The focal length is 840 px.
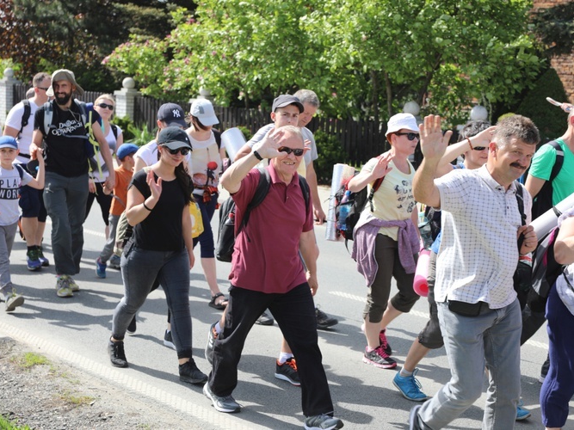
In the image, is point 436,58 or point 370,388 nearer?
point 370,388

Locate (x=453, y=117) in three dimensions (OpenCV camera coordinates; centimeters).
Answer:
(369, -216, 1866)

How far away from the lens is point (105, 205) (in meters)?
9.77

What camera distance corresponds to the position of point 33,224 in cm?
897

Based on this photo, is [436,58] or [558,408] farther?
[436,58]

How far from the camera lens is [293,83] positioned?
20077mm

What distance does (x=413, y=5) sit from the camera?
16.5 m

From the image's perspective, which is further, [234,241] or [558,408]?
[234,241]

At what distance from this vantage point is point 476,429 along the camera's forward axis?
5.13m

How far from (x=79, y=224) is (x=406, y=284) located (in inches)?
147

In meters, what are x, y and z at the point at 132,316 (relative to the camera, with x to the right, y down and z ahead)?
(-1.10, 0.72, 6.03)

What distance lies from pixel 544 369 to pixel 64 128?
490 centimetres

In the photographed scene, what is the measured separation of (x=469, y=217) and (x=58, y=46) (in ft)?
101

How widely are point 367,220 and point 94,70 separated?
2694cm

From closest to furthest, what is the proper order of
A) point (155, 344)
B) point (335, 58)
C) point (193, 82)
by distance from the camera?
1. point (155, 344)
2. point (335, 58)
3. point (193, 82)

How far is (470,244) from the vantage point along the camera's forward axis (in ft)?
13.9

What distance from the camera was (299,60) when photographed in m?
18.2

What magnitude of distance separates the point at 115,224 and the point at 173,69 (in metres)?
14.8

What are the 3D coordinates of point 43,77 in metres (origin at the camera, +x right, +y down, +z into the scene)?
(-2.64, -1.49, 9.19)

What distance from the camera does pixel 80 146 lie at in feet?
27.0

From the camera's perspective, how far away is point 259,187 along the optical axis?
194 inches

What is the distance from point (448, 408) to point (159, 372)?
239cm

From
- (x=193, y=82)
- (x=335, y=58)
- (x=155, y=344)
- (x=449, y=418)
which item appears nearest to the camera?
(x=449, y=418)
